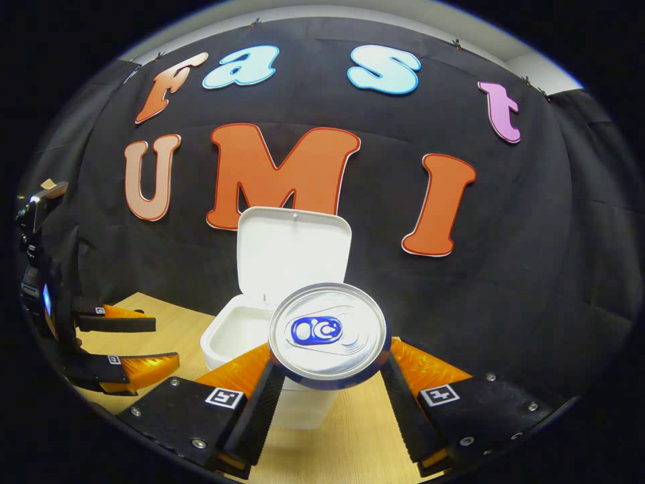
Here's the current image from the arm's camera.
Please report the distance between the lens and the spot at (196, 255).
A: 326 mm B: 112 mm C: 191 mm D: 557 mm
Answer: D
What is the distance between the camera and the spot at (242, 248)?
A: 213 mm B: 359 mm
Answer: B
Measure the straight-line distance from the spot at (293, 134) to the spot at (427, 364).
A: 309 mm B: 494 mm
Answer: B
